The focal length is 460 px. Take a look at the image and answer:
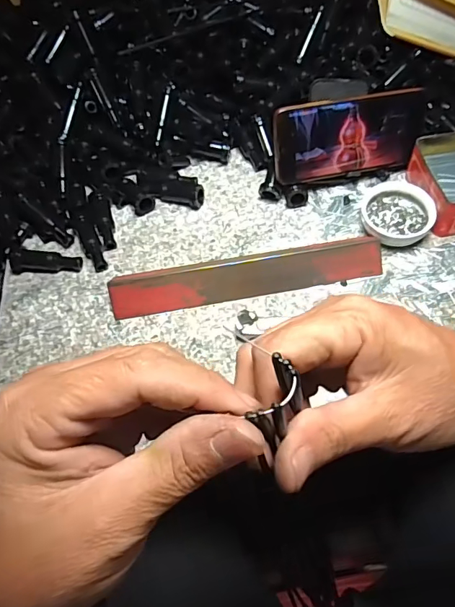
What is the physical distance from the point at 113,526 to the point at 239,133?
48.6 cm

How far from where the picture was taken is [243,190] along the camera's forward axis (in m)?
0.522

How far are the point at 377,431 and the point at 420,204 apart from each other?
0.359 meters

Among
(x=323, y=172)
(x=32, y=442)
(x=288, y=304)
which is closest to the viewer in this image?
(x=32, y=442)

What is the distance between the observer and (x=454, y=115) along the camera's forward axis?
19.94 inches

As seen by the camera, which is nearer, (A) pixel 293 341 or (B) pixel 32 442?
(B) pixel 32 442

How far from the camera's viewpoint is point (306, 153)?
473 mm

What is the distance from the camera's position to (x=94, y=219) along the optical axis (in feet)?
1.631

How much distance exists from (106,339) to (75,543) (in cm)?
30.7

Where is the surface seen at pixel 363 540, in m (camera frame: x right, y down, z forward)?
(0.143, 0.247, 0.473)

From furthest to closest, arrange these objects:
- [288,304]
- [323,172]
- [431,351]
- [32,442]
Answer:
1. [323,172]
2. [288,304]
3. [431,351]
4. [32,442]

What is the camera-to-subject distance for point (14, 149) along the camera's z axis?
1.709ft

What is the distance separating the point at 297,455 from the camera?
0.156m

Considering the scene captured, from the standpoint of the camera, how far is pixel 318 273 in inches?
17.31

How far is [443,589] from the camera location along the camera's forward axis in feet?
1.402

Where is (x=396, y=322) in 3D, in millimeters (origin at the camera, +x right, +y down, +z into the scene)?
(67, 7, 176)

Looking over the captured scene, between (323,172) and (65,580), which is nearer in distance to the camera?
(65,580)

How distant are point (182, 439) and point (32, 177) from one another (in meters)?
0.459

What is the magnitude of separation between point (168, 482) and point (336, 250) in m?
0.331

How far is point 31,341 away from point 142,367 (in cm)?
33.6

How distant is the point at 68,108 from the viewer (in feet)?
1.722

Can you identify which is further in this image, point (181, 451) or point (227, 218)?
point (227, 218)

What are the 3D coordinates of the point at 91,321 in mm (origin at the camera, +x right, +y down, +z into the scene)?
(-127, 17, 448)
